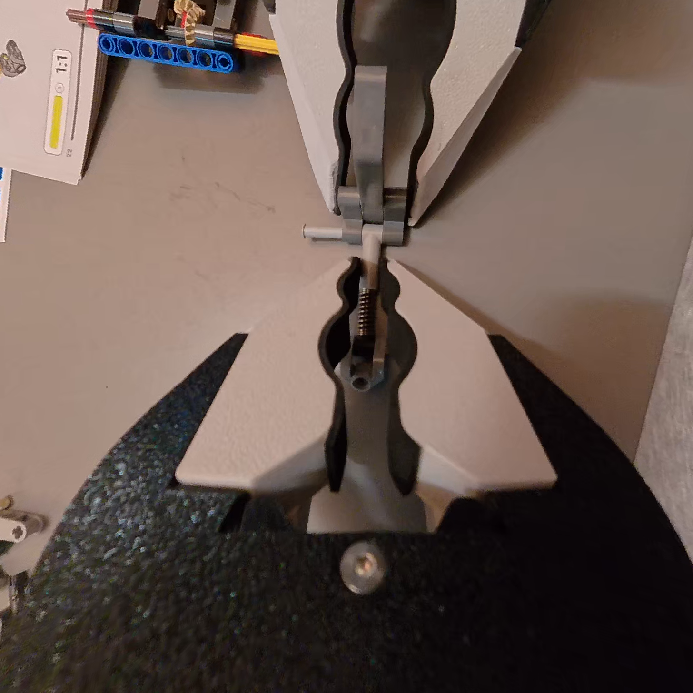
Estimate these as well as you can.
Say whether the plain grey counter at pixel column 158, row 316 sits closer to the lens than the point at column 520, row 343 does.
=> no
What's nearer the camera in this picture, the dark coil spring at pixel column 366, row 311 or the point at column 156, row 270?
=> the dark coil spring at pixel column 366, row 311
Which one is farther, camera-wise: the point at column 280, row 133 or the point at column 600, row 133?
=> the point at column 280, row 133
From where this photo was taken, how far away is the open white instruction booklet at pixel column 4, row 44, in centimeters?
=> 17.4 cm
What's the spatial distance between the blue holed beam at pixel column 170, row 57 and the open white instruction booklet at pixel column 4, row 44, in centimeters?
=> 9.0 cm
